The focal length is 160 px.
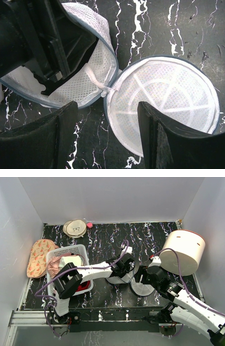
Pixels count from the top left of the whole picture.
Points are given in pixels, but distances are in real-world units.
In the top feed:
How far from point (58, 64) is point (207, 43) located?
210 mm

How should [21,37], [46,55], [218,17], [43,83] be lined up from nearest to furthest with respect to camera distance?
[21,37] < [46,55] < [218,17] < [43,83]

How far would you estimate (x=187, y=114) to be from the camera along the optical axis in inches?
8.23

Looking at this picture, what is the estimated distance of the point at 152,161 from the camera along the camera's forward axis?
93 millimetres

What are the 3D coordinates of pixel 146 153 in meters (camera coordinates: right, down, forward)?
(0.024, 0.047, 0.105)

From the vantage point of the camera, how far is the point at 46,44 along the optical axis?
0.472 ft

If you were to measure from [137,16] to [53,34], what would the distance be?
0.567 ft

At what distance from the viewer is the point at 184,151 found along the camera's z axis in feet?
0.172

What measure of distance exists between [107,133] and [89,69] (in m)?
0.121

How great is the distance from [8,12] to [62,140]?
9.9 centimetres

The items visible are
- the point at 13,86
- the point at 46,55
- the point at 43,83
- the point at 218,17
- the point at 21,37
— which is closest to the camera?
the point at 21,37

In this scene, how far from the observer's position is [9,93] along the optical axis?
36.1 centimetres

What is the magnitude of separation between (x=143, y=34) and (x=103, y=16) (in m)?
0.084

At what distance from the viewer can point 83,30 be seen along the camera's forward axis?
18.5cm

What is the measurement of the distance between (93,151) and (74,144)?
0.042 meters

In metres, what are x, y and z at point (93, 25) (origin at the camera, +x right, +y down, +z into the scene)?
(-0.024, -0.071, 0.189)

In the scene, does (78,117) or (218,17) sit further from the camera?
(78,117)

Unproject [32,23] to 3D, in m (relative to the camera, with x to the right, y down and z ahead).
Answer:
(-0.068, -0.052, 0.134)

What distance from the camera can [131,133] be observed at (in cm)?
23.3

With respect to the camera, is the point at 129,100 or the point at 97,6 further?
the point at 97,6

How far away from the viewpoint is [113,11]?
280mm

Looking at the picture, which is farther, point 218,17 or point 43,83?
point 43,83

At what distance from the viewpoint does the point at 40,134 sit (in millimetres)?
71
